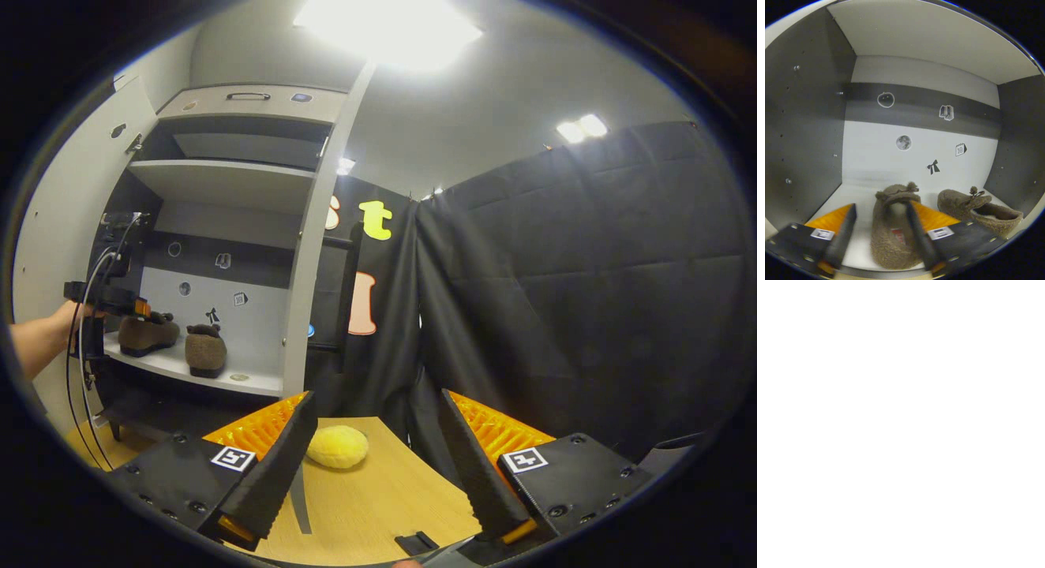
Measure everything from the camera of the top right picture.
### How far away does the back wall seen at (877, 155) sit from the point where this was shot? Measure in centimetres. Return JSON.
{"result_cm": 31.8}

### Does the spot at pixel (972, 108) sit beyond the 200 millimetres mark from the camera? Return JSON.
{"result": true}

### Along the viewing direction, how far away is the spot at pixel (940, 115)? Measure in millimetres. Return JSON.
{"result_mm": 329}

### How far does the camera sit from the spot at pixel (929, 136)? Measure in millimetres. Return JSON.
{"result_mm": 328}

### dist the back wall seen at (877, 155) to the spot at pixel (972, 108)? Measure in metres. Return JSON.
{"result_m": 0.326}

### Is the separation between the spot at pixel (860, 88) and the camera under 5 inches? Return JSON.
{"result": false}

